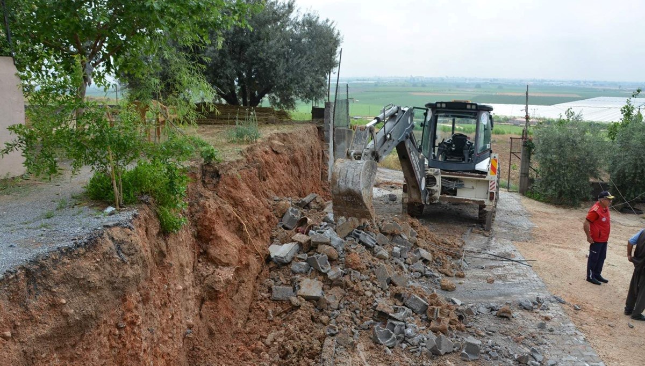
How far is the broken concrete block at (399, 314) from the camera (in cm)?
759.4
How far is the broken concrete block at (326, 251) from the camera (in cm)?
843.8
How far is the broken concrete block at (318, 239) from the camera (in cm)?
862.5
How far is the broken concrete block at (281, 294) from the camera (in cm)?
778.1
